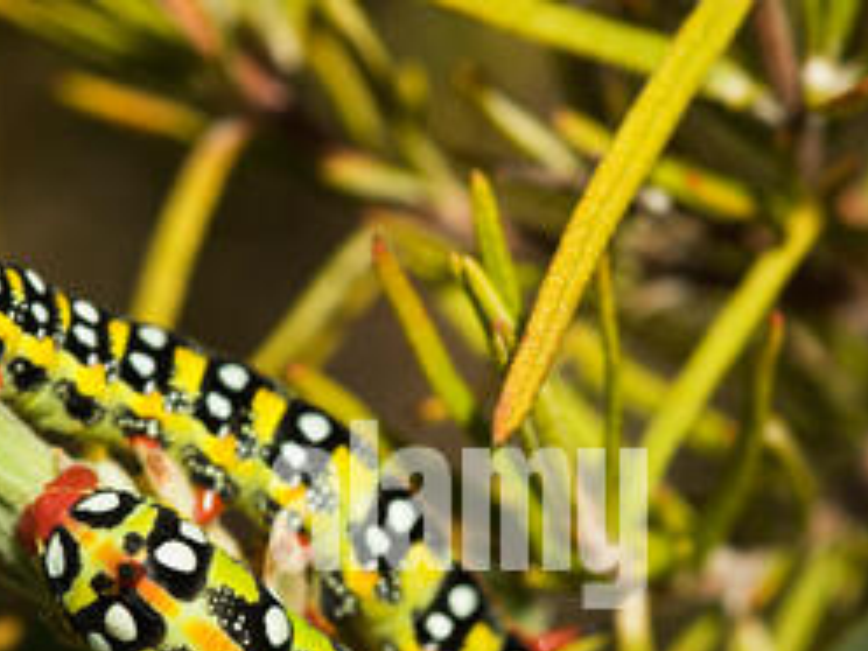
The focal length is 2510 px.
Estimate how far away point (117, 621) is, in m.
0.163
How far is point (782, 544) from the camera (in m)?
0.209
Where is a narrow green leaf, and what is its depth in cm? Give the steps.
Location: (729, 337)
Edge pixels: (652, 484), (817, 204)
Apparent size = sqrt((817 - 652)^2 + (484 - 204)^2) = 325 px
Physical size: about 2.2 cm
Distance = focal length * physical size / apparent size = 2510 * 2.2 / 325 = 17.0 cm
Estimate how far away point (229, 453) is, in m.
0.180
